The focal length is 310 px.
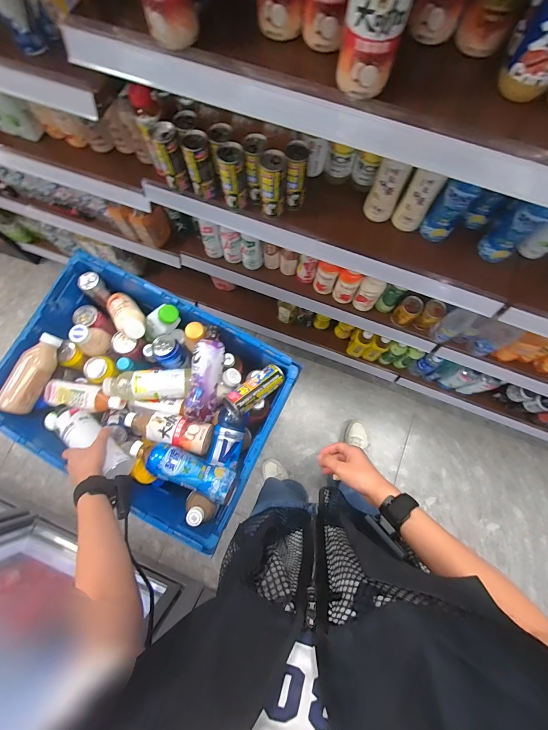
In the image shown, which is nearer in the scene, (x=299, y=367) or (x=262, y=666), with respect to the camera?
(x=262, y=666)

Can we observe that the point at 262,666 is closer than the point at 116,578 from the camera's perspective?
Yes

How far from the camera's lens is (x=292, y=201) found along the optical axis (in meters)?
0.701

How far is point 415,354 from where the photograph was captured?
1.084 metres

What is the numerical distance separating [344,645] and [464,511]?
1286 millimetres

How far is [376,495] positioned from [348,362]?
972mm

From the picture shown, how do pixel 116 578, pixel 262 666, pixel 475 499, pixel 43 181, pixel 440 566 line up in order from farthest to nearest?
pixel 475 499 → pixel 43 181 → pixel 116 578 → pixel 440 566 → pixel 262 666

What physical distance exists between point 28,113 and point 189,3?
64.4 centimetres

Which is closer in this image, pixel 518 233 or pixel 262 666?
pixel 262 666

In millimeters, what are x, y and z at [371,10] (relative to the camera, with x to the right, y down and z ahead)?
(107, -388, 339)

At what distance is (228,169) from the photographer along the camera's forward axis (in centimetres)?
61.9

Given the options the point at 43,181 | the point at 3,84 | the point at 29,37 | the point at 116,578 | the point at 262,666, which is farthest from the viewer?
the point at 43,181

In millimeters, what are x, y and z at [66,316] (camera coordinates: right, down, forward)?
(-507, -118, 759)

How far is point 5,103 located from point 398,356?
130.4cm

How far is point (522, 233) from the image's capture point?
60.0cm

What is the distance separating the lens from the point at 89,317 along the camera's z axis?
0.762 meters

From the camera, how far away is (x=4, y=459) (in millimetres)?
1339

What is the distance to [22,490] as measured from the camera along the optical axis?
1342 millimetres

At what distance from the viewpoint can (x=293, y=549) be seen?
1.289ft

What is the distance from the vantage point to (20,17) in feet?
1.701

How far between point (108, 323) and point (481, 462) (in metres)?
1.462

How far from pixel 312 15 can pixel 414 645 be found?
2.263 ft

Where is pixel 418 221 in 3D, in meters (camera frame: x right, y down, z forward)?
(0.313, -0.312, 0.673)
